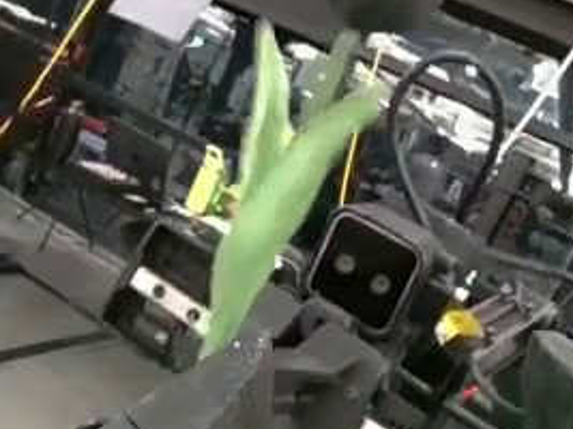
### How far away from the viewer does the spot at (33, 256) sit?
(a) 1.29 metres
(b) 0.78 metres
(c) 3.57 metres
(d) 2.15 metres
c

### Find the depth of the spot at (149, 74).
(a) 3.86 metres
(b) 7.96 metres
a

### Please tell me the depth of the spot at (157, 264) as seen from the camera.
(a) 0.49 metres
(b) 0.31 metres
b

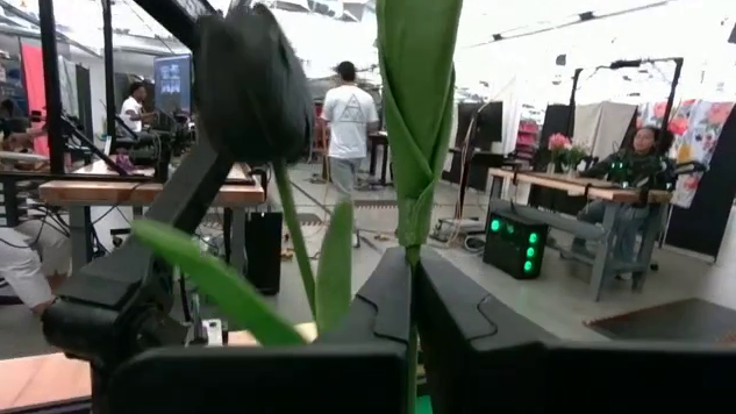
### How far away from the viewer does the spot at (100, 179) sit?
(a) 0.76 metres
(b) 1.45 metres
b

### Find the depth of the spot at (697, 316).
(a) 3.68 metres
(b) 2.63 metres
(c) 5.15 metres
b

### Please tell me the depth of the spot at (38, 173) as seen from the camera.
(a) 3.00 metres
(b) 1.40 metres
(c) 4.40 metres
(d) 2.05 metres
b

